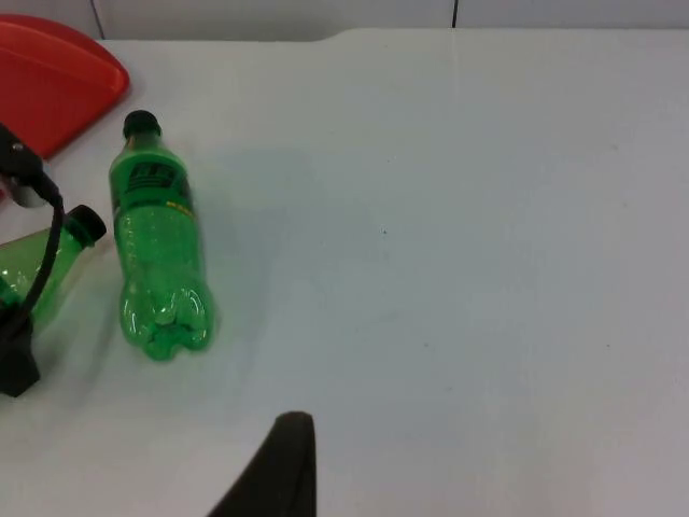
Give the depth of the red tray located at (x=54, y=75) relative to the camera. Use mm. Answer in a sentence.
Seen from the camera, the red tray located at (x=54, y=75) lies at a depth of 667 mm.

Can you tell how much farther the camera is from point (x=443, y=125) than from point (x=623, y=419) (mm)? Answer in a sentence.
The front-to-back separation from point (x=623, y=419) back to point (x=443, y=125) is 197 mm.

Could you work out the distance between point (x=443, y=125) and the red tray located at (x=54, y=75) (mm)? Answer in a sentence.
Point (x=443, y=125) and the red tray located at (x=54, y=75) are 392 mm apart.

